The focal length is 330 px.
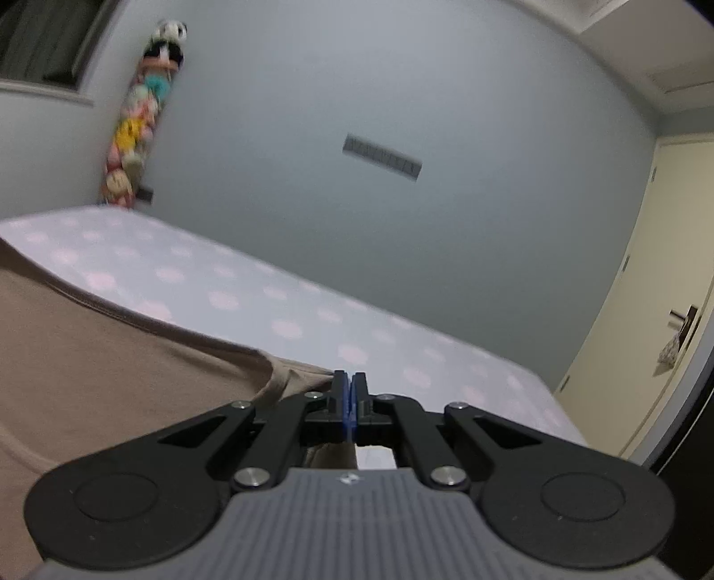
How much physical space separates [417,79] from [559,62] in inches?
40.08

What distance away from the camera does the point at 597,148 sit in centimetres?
155.8

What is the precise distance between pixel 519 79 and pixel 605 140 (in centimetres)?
72.5

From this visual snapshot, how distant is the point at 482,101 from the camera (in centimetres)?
154.4

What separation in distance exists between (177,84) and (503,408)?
229.3 centimetres

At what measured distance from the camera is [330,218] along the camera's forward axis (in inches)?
68.28

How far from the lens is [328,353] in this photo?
2.334 ft

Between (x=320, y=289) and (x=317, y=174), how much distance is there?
88.3cm

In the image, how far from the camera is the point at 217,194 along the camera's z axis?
5.582ft

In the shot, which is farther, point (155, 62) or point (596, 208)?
point (596, 208)

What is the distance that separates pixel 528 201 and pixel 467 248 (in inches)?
18.88

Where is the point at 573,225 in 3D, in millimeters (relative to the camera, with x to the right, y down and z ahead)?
(1363, -470, 1705)

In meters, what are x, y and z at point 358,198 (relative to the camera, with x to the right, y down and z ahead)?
(0.029, -0.545, 1.710)

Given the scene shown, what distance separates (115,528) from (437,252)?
5.981 ft

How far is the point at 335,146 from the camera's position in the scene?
1.646m

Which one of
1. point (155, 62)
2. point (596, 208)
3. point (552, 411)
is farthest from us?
point (596, 208)

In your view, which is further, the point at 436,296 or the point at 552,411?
the point at 436,296

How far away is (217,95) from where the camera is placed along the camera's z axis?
1548 mm

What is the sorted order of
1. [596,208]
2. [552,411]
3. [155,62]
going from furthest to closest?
1. [596,208]
2. [155,62]
3. [552,411]

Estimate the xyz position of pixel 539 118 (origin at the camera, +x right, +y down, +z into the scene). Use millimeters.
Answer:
(1112, -1088, 1544)

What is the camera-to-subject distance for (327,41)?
4.812 feet

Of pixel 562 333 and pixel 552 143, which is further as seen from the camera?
pixel 562 333

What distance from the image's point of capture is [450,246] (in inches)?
69.10
